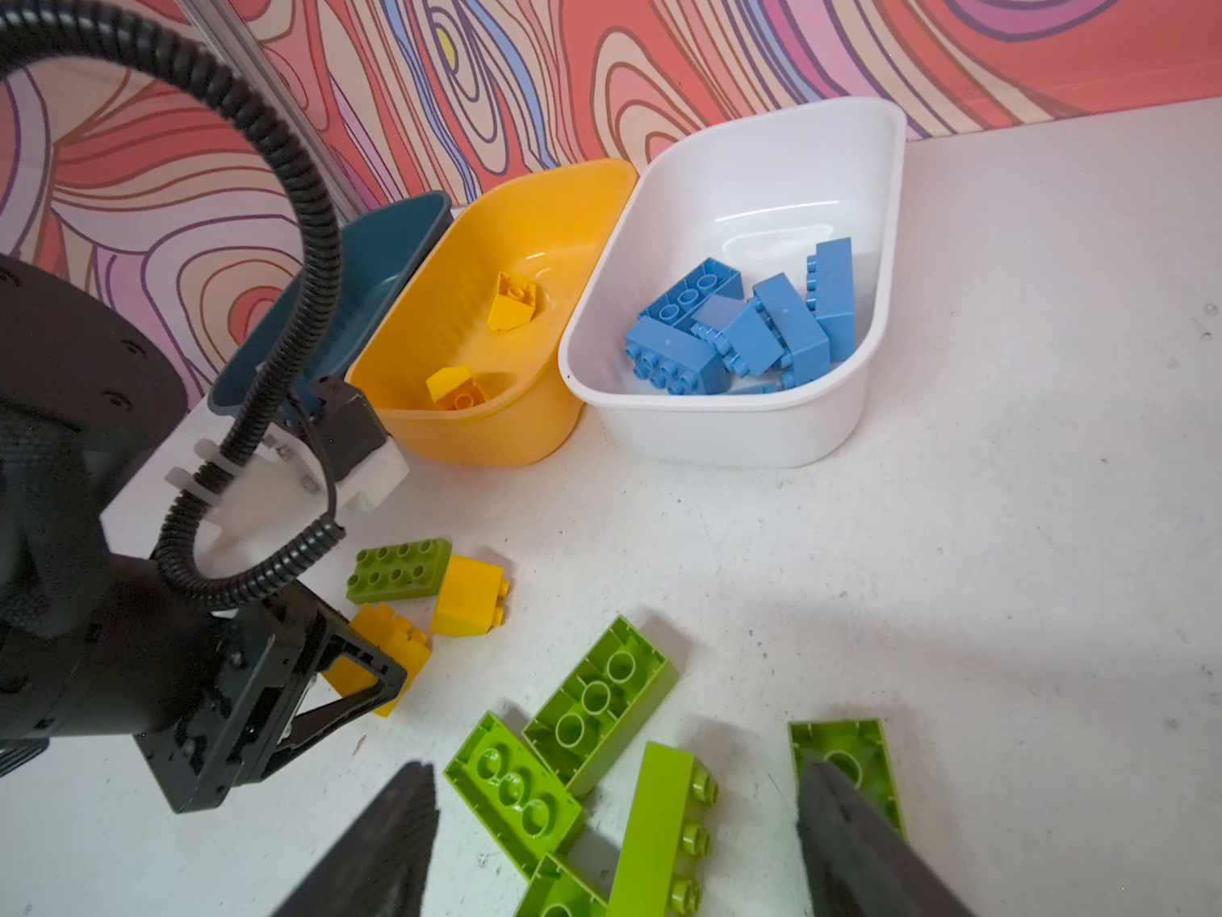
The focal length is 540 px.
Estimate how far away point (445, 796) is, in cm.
25.3
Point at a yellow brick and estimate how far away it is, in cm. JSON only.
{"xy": [470, 607], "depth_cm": 28.2}
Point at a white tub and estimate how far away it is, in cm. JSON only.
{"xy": [776, 183], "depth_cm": 38.9}
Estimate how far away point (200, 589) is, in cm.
17.1
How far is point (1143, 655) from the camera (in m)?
0.19
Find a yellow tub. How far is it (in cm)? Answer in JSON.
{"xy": [534, 230], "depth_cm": 47.5}
